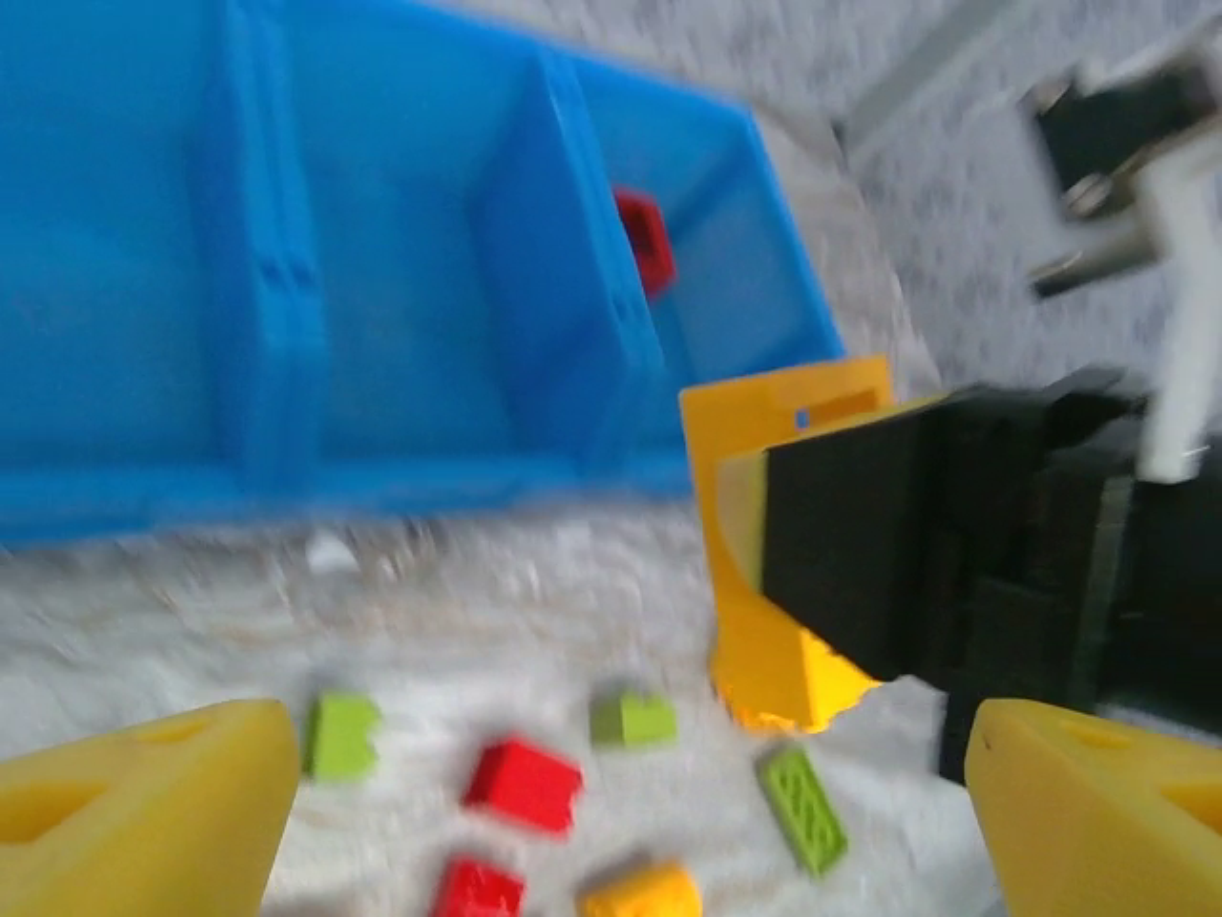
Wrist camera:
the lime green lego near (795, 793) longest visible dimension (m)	0.069
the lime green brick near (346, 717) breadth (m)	0.023
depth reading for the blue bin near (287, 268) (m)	0.267
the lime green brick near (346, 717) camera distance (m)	0.294
